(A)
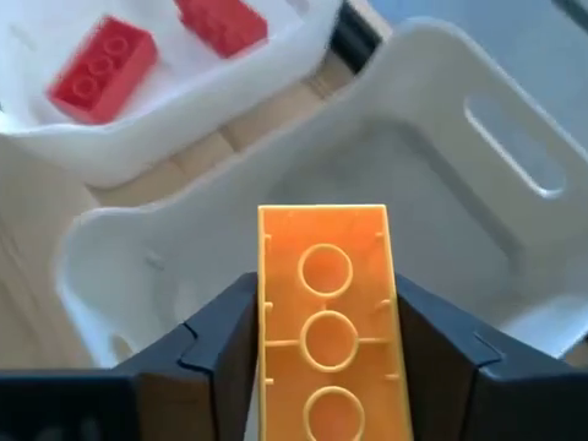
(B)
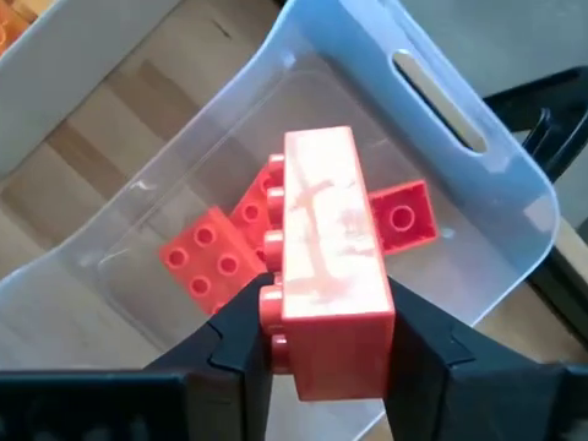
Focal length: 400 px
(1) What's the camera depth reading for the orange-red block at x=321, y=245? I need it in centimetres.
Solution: Approximately 8.4 centimetres
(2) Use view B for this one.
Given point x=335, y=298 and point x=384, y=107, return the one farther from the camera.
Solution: Point x=384, y=107
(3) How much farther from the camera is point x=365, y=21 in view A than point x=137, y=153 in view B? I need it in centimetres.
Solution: 3.9 centimetres
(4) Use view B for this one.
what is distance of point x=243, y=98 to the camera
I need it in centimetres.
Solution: Approximately 20.0 centimetres
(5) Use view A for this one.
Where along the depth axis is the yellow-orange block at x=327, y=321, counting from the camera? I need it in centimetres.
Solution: Approximately 9.1 centimetres
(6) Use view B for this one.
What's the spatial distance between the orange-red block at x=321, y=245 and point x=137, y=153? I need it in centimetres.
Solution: Approximately 16.4 centimetres
